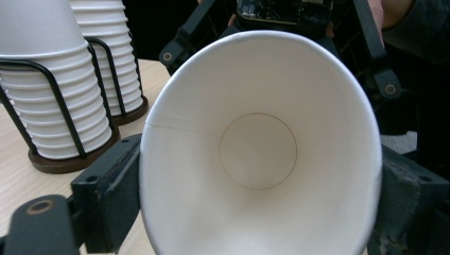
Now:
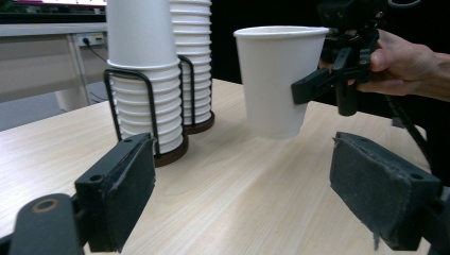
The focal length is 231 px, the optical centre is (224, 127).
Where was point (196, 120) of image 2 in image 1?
[126, 109]
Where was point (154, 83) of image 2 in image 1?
[57, 73]
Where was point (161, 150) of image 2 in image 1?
[86, 148]
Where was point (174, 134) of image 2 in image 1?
[99, 128]
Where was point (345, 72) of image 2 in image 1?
moved
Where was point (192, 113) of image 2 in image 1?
[119, 101]
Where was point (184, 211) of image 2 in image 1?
hidden
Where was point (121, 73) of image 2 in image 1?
[7, 65]
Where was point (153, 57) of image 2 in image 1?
[48, 42]
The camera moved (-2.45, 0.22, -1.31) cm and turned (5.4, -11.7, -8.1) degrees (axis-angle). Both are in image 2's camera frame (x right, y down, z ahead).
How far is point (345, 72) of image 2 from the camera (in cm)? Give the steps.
Match in image 1: it moved, so can't triangulate
Estimated depth ~ 22.6 cm
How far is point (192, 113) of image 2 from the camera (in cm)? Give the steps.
Match in image 1: (119, 101)
Lens distortion: small
With the camera's turn undone = (119, 101) rotated by (-5.4, 11.7, 8.1) degrees = (175, 114)
Shift in x = 175 - 192 = -17 px
Pixels from centre = 175 - 224 = -49 px
Depth = (focal length * move right - pixels from centre * move ahead) / shift = (231 * (-2.45) - (-49) * (-1.31)) / (-17) = (-565.95 - 64.19) / (-17) = -630.14 / (-17) = 37.1 cm
